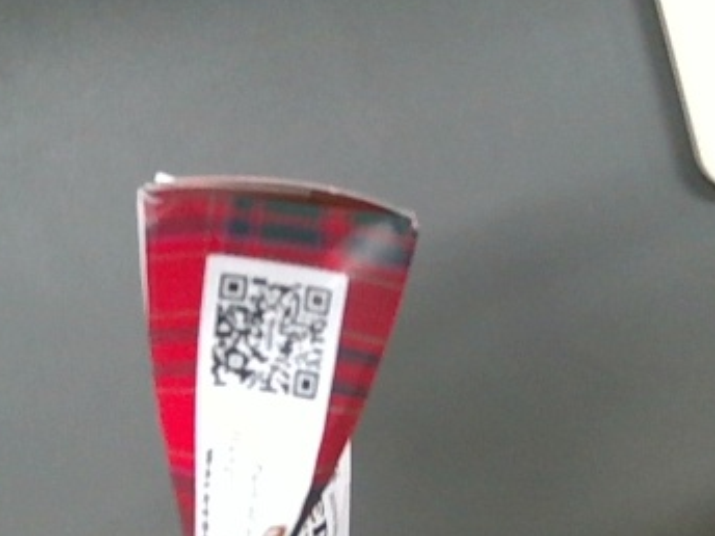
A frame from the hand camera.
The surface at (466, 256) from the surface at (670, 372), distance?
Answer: 16.1 centimeters
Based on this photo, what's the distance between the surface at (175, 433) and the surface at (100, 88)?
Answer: They're about 39.6 centimeters apart.
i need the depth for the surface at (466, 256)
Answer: 50.9 centimeters, roughly.
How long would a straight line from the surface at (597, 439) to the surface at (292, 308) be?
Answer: Around 47.0 centimeters, point to point.
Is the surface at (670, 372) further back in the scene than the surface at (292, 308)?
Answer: Yes
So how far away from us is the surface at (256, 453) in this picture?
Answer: I'd estimate 10.8 centimeters.
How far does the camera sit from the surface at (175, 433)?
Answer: Approximately 10.8 centimeters.
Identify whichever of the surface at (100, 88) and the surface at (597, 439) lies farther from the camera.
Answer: The surface at (597, 439).
